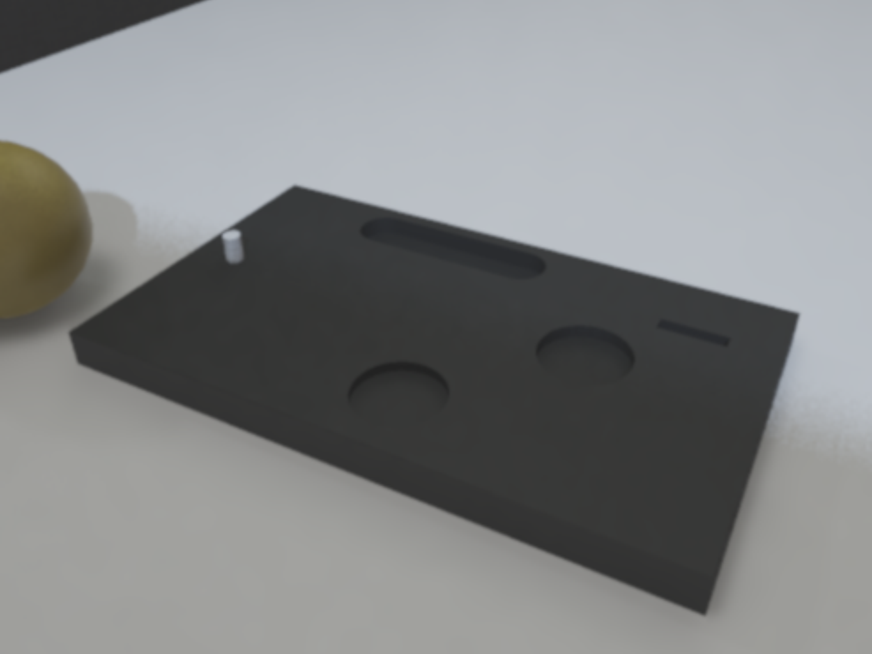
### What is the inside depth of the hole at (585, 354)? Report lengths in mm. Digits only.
4

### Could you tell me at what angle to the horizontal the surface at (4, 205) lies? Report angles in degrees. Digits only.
51

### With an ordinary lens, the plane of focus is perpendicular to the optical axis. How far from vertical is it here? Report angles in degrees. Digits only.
36

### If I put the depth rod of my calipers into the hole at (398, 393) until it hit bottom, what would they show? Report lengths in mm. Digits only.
3

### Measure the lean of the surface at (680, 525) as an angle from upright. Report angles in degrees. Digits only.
90

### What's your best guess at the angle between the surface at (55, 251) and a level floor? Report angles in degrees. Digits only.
89

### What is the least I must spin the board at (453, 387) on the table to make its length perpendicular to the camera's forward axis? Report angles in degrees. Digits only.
29

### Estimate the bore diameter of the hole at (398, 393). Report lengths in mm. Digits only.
27

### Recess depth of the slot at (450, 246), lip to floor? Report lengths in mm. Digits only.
7

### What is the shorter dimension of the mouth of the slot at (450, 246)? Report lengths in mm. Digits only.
18

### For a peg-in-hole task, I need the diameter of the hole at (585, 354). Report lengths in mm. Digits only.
28

